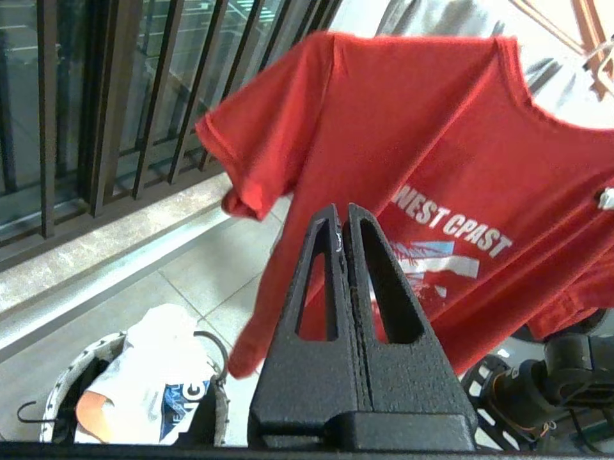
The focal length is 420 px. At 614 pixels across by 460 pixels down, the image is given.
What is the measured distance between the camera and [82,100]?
0.86 metres

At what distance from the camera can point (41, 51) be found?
2.301 feet

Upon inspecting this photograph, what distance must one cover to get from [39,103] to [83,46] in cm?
13.6

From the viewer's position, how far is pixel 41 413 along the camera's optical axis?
1.05 m

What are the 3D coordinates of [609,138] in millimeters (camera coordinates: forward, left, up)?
(360, -263, 79)

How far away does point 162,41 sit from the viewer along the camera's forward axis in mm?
899

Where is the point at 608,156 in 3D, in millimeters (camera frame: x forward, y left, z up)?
(364, -265, 65)

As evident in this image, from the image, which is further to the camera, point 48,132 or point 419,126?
point 48,132

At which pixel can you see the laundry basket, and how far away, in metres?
[79, 373], 0.889 metres

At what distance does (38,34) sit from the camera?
688mm

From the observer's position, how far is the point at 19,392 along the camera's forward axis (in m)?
1.06

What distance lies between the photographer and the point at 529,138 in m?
0.37

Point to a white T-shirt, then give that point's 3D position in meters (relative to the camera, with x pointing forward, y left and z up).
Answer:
(162, 376), at (0.885, 0.311, -0.315)

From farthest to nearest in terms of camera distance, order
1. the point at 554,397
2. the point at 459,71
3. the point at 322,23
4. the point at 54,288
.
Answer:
the point at 322,23 → the point at 54,288 → the point at 554,397 → the point at 459,71

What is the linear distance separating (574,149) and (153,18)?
2.708 feet

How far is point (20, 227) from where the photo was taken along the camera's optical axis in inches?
37.80

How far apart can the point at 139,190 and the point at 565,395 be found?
1061mm

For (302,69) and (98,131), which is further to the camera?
(98,131)

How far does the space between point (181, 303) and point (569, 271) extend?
1.20 m
